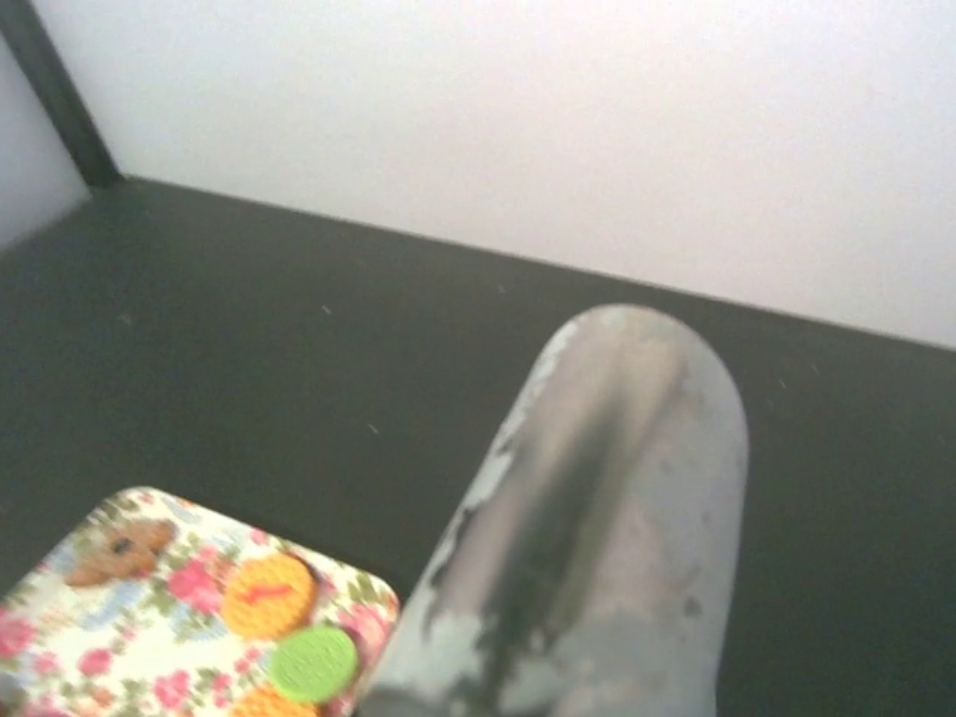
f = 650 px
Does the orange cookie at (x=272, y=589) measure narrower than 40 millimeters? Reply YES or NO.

NO.

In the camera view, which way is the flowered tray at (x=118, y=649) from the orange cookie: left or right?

Left.

